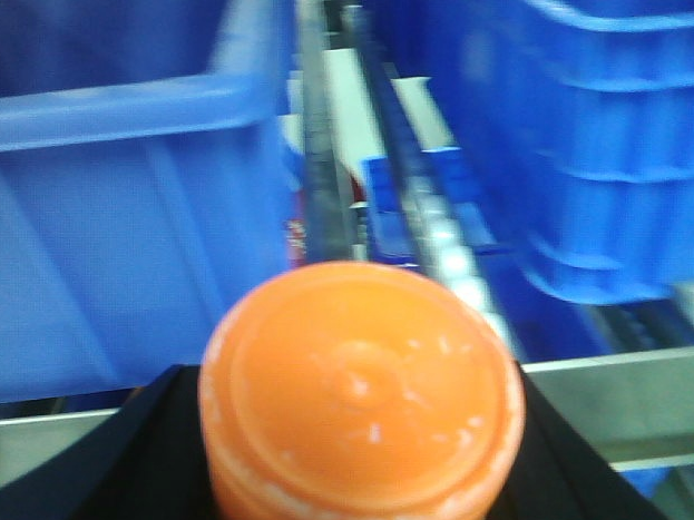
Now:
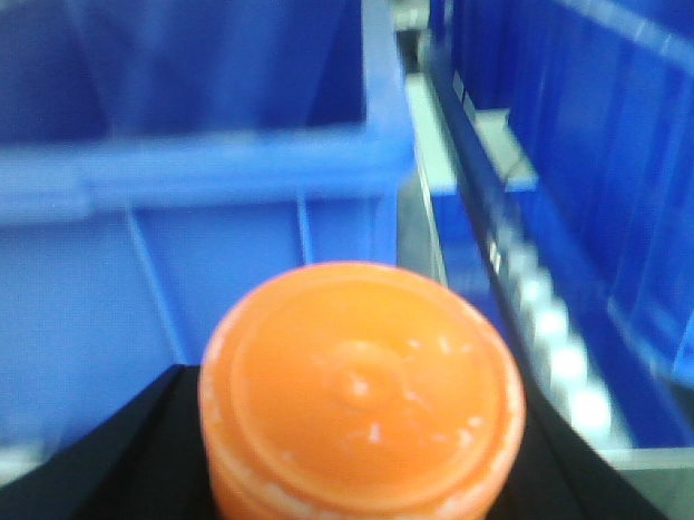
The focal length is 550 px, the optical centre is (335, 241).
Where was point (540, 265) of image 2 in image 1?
[444, 213]
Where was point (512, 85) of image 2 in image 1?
[425, 45]
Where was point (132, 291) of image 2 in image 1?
[11, 249]
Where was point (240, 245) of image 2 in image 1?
[108, 196]
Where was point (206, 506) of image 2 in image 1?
on the gripper
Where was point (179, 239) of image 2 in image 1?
[47, 194]
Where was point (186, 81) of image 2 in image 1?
[99, 55]
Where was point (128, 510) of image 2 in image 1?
on the gripper
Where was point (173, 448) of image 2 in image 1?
on the gripper
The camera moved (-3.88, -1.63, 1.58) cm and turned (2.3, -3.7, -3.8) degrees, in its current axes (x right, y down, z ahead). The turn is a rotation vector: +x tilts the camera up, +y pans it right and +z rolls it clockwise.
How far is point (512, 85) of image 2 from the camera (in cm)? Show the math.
In image 1: (425, 45)
Lens distortion: small
Corrected for the turn = (425, 45) rotated by (-2.3, 3.7, 3.8) degrees = (473, 75)
Parallax in x = 473 - 512 = -39 px
Pixels from centre = 473 - 335 = 138 px
Depth = (focal length * move right - pixels from centre * move ahead) / parallax = (550 * (-3.88) - 138 * 1.58) / (-39) = (-2134 - 218.04) / (-39) = -2352.04 / (-39) = 60.3 cm
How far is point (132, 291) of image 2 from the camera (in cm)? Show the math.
In image 1: (11, 249)
Lens distortion: small
Corrected for the turn = (11, 249) rotated by (-2.3, 3.7, 3.8) degrees = (56, 251)
Parallax in x = 56 - 132 = -76 px
Pixels from centre = 56 - 335 = -279 px
Depth = (focal length * move right - pixels from centre * move ahead) / parallax = (550 * (-3.88) - (-279) * 1.58) / (-76) = (-2134 - (-440.82)) / (-76) = -1693.18 / (-76) = 22.3 cm
